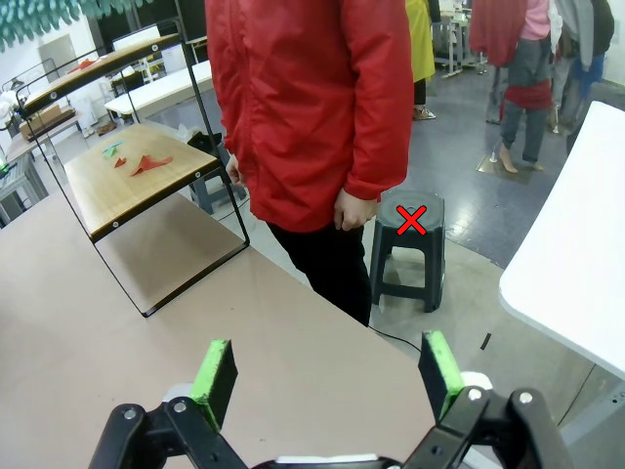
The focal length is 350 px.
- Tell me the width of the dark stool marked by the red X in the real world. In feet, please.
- 0.9 ft
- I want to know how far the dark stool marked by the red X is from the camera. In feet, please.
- 4.2 ft
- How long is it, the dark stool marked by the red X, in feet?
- 1.4 ft
